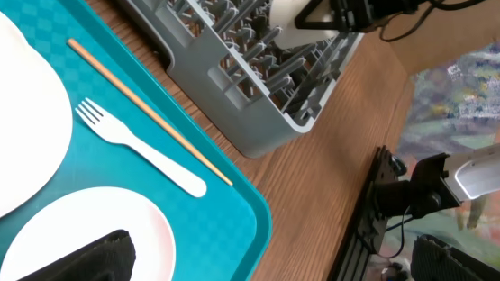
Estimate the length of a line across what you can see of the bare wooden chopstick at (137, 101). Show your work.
Real span ≈ 23.9 cm
Edge pixels: (68, 40), (231, 184)
Span in the image = √((231 - 68)² + (184 - 40)²) = 217 px
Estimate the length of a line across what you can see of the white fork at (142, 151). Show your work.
Real span ≈ 16.1 cm
Edge pixels: (77, 105), (204, 195)
Span in the image = √((204 - 77)² + (195 - 105)²) = 156 px
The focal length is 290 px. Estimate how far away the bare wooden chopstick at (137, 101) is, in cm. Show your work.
Depth = focal length · real span / span in the image = 290 · 23.9 / 217 = 31.9 cm
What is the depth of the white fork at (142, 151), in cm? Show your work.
Depth = focal length · real span / span in the image = 290 · 16.1 / 156 = 29.9 cm
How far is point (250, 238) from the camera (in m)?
0.383
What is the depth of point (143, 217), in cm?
26.6
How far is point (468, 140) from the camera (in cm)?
95.0
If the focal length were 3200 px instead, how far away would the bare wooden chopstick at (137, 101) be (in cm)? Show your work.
Depth = focal length · real span / span in the image = 3200 · 23.9 / 217 = 352.4 cm
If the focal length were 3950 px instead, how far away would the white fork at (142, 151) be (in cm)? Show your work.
Depth = focal length · real span / span in the image = 3950 · 16.1 / 156 = 407.7 cm
